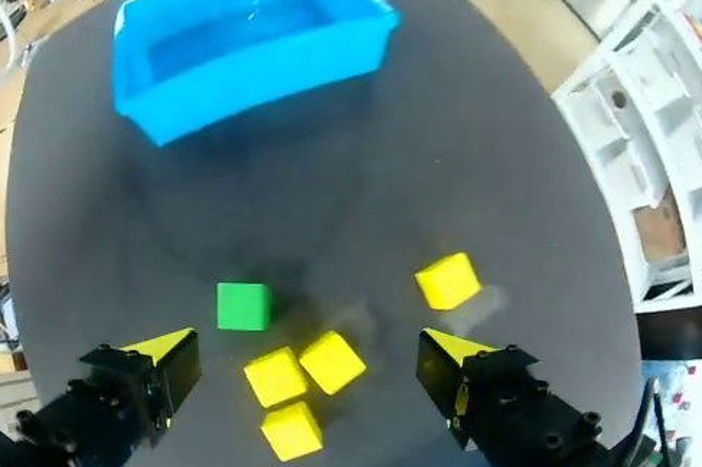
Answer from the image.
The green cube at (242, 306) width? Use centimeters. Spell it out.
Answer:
Three centimetres.
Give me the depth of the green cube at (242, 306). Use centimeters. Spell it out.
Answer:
Eighteen centimetres.
